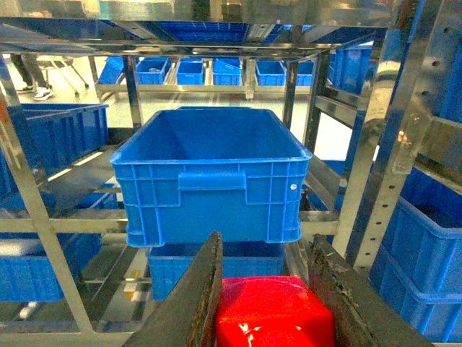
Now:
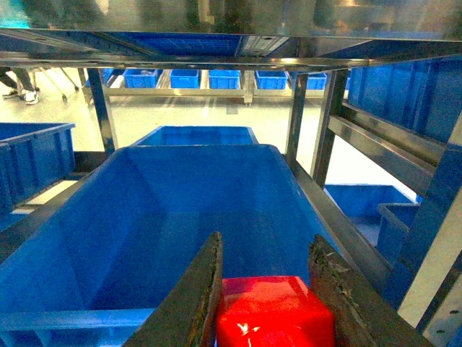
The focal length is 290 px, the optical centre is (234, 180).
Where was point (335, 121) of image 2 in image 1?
[321, 99]
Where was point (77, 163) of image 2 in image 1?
[109, 137]
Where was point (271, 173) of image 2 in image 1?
[268, 129]
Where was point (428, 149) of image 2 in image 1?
hidden
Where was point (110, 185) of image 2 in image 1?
[156, 131]
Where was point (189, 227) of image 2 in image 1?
hidden
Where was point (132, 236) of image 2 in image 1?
hidden
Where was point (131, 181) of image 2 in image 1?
[166, 134]
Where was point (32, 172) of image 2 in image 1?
[80, 138]
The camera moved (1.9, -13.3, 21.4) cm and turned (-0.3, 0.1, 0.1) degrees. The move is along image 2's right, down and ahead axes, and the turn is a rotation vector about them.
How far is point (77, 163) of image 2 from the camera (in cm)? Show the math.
Match in image 1: (109, 137)
Lens distortion: small
Without the rotation = (109, 137) rotated by (0.3, -0.1, -0.1) degrees = (108, 136)
Shift in x = 108 − 77 = 31 px
Pixels from centre = 108 − 234 = -126 px
Depth = (focal length × move right − pixels from centre × move ahead) ÷ shift = (290 × 1.9 − (-126) × 21.4) ÷ 31 = (551 − (-2696.4)) ÷ 31 = 3247.4 ÷ 31 = 104.8 cm
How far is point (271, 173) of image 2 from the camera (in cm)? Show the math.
Match in image 1: (268, 129)
Lens distortion: small
Without the rotation = (268, 129) rotated by (0.3, -0.1, -0.1) degrees = (267, 127)
Shift in y = 127 − 173 = -46 px
Pixels from centre = 127 − 180 = -53 px
Depth = (focal length × move down − pixels from centre × move ahead) ÷ shift = (290 × (-13.3) − (-53) × 21.4) ÷ (-46) = (-3857 − (-1134.2)) ÷ (-46) = -2722.8 ÷ (-46) = 59.2 cm
